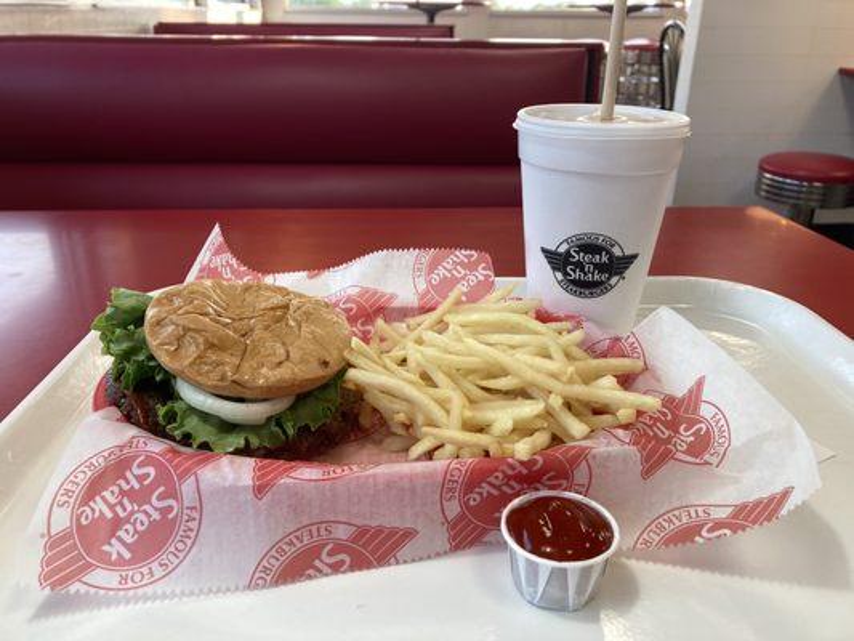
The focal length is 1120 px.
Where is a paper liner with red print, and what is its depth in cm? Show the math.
Location: (393, 497)
Opposite edges: (34, 516), (790, 420)
Span in pixels = sqrt((790 - 34)^2 + (516 - 420)^2) = 762 px
Actual span ≈ 34.7 cm
Depth = focal length * actual span / span in pixels = 1120 * 34.7 / 762 = 51.0 cm
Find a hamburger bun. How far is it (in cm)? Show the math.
Location: (245, 338)
Opposite edges: (145, 326), (346, 348)
Span in pixels = sqrt((346 - 145)^2 + (348 - 326)^2) = 202 px
Actual span ≈ 10.2 cm
Depth = focal length * actual span / span in pixels = 1120 * 10.2 / 202 = 56.6 cm
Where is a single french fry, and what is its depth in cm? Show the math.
Location: (564, 387)
Opposite edges: (465, 342), (654, 411)
Span in pixels = sqrt((654 - 465)^2 + (411 - 342)^2) = 201 px
Actual span ≈ 9.8 cm
Depth = focal length * actual span / span in pixels = 1120 * 9.8 / 201 = 54.6 cm
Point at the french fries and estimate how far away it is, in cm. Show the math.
Location: (489, 382)
Opposite edges: (345, 375), (659, 401)
Span in pixels = sqrt((659 - 345)^2 + (401 - 375)^2) = 315 px
Actual span ≈ 15.7 cm
Depth = focal length * actual span / span in pixels = 1120 * 15.7 / 315 = 55.8 cm
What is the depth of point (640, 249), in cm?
62.0
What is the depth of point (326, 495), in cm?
50.1
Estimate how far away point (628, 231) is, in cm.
61.1
